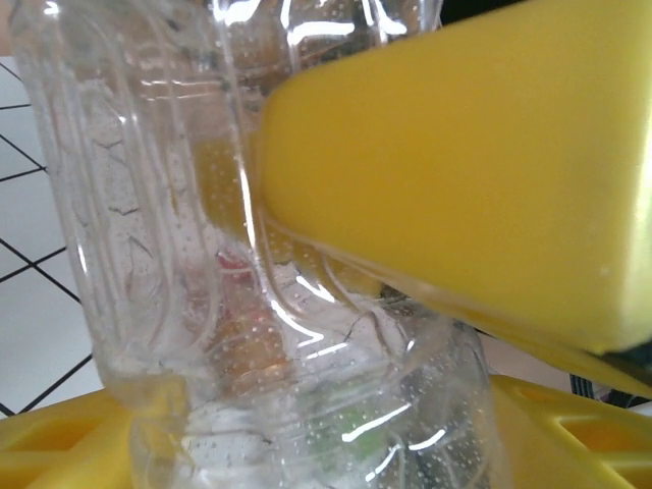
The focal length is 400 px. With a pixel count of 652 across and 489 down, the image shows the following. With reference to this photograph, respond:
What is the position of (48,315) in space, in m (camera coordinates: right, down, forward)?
(-0.234, 0.058, 0.339)

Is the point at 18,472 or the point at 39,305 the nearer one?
the point at 18,472

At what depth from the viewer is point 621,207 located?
3.3 cm

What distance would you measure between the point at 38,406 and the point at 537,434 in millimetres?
341

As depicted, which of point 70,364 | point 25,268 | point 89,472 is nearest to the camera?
point 89,472

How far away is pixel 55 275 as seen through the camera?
0.366 meters

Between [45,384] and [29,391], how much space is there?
0.011 metres

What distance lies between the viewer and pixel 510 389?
0.081 meters

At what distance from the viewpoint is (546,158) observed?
0.035 m

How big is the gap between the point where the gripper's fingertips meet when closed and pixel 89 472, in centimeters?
5.1

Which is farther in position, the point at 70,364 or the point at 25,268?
the point at 25,268

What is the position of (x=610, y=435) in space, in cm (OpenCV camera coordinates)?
(5.0, 3.3, 7.0)

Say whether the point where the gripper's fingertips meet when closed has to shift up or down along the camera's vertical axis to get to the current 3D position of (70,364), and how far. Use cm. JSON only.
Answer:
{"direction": "down", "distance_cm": 6.0}

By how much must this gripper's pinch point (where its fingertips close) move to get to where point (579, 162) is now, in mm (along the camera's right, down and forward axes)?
(20, -41, -60)

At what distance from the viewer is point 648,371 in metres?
0.036

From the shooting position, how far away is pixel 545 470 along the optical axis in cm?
6.5

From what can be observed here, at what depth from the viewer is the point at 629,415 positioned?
2.79 inches

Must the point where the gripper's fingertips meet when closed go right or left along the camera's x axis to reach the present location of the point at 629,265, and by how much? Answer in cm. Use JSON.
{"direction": "right", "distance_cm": 2.4}

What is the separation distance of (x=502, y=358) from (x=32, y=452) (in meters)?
0.727

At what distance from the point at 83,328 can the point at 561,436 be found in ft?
1.242

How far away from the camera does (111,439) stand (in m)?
0.064

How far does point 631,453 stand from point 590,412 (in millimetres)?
11

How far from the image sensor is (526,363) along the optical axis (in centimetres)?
67.7

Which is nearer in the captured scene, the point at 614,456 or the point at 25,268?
the point at 614,456

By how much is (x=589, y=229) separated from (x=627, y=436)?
5.5 cm

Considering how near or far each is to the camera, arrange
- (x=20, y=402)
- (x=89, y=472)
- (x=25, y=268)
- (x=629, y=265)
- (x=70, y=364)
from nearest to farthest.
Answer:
(x=629, y=265) < (x=89, y=472) < (x=20, y=402) < (x=70, y=364) < (x=25, y=268)

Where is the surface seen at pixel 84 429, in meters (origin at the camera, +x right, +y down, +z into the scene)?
(-0.043, 0.033, 0.071)
